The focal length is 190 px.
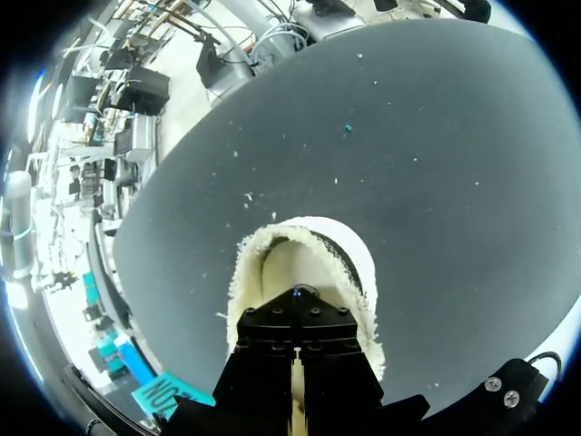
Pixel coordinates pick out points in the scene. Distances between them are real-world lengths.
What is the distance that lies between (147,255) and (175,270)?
0.09m

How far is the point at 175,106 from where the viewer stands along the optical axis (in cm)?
124.8

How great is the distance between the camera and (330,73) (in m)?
0.10

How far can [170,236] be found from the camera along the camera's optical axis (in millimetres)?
192

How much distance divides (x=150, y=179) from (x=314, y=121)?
23.7cm

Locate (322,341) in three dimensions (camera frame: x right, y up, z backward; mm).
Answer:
(12, -51, -70)

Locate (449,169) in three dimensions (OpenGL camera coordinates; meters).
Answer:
(0.094, 0.033, -0.086)

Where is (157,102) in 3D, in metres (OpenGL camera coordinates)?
(-1.369, 1.199, -1.238)

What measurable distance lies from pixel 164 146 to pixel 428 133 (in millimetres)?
1856

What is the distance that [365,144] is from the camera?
10.5cm

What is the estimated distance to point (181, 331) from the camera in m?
0.22

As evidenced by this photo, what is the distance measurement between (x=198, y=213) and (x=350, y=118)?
15.2 centimetres

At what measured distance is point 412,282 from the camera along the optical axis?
102 millimetres

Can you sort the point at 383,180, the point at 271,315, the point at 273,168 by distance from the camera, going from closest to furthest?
the point at 271,315 → the point at 383,180 → the point at 273,168

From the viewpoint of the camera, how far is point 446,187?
8.8 centimetres

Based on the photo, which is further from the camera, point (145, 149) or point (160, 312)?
point (145, 149)

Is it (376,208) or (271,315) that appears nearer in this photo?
(271,315)

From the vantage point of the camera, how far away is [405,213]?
0.331 feet

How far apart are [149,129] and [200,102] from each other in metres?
0.68

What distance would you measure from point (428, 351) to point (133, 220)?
42.6 centimetres

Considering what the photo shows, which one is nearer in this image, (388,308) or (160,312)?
(388,308)

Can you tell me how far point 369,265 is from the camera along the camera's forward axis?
0.364 ft

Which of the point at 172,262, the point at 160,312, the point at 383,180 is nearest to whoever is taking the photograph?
the point at 383,180
